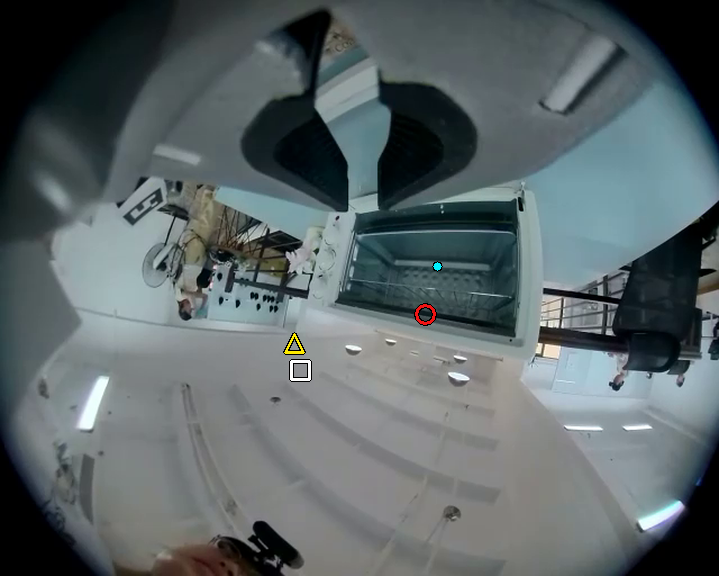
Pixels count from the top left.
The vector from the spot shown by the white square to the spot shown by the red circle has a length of 5.12 m.
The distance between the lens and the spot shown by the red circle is 0.28 m.
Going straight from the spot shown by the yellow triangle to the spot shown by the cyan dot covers 4.75 m.
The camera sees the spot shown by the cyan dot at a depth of 0.46 m.
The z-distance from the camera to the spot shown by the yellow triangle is 4.45 m.
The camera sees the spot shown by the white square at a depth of 4.50 m.
